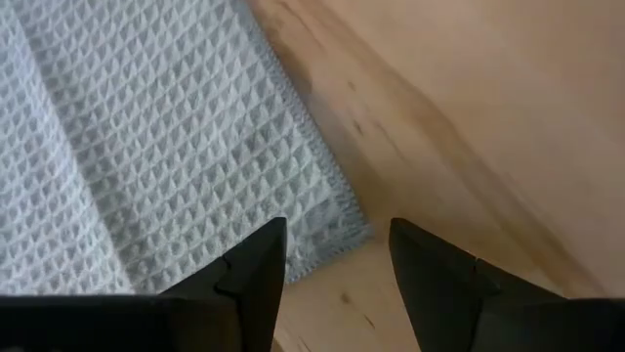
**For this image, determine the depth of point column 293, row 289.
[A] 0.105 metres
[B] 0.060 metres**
[A] 0.105 metres

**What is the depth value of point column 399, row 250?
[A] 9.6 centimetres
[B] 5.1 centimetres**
[A] 9.6 centimetres

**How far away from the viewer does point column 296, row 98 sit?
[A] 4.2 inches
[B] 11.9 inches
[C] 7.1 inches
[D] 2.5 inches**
[A] 4.2 inches

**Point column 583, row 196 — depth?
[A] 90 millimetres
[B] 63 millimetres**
[A] 90 millimetres

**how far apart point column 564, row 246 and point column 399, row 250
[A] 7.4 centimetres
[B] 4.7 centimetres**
[B] 4.7 centimetres

